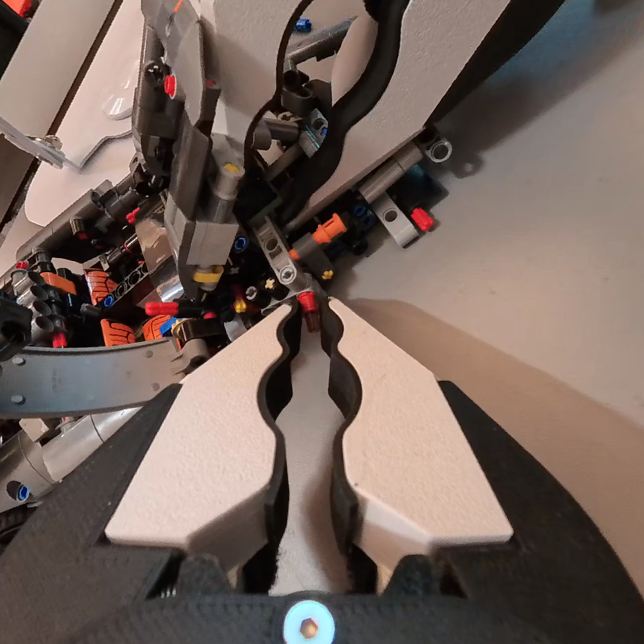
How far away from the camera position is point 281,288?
0.492 ft

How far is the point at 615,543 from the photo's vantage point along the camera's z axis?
10.5 cm

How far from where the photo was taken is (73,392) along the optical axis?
12.2 cm

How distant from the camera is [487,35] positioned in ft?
0.38

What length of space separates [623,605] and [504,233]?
11.7 centimetres

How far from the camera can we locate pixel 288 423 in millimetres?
158

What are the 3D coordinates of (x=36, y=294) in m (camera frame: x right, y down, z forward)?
(-0.113, -0.010, 0.159)

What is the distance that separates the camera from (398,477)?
71 mm

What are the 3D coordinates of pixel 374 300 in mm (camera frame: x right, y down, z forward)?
(20, -7, 160)

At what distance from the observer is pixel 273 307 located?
0.15 m

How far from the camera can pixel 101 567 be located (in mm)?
56

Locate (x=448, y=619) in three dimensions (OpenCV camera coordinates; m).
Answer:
(0.015, 0.037, 0.048)

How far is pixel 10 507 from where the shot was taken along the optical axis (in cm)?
14.6
